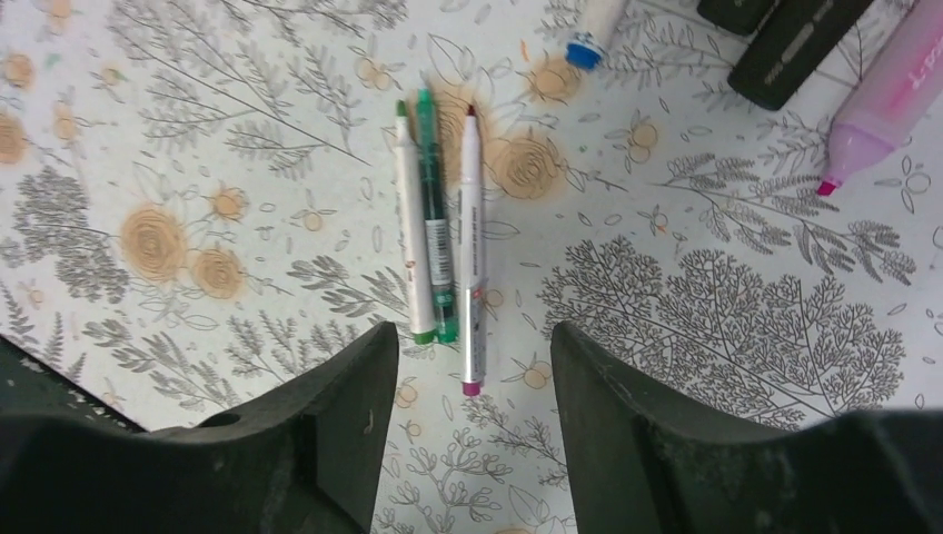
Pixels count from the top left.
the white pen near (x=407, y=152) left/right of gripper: left
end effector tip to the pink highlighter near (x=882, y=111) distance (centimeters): 17.0
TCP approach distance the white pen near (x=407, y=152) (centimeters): 9.6
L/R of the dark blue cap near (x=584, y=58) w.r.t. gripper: right
